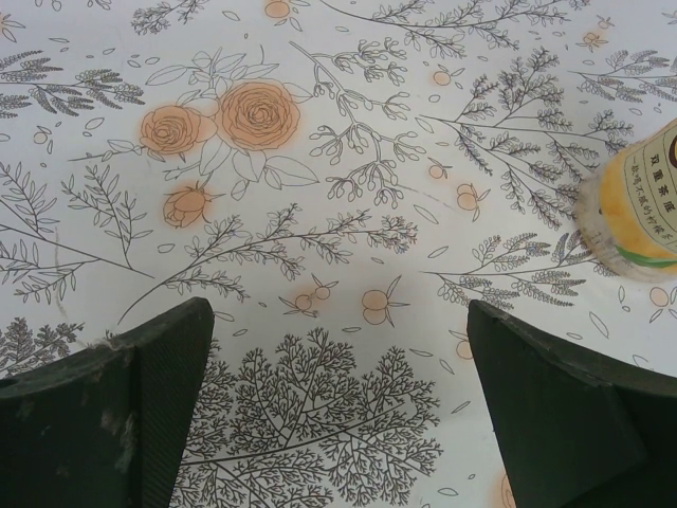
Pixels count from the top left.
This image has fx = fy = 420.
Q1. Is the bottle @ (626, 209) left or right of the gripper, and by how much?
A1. right by 11.9 cm

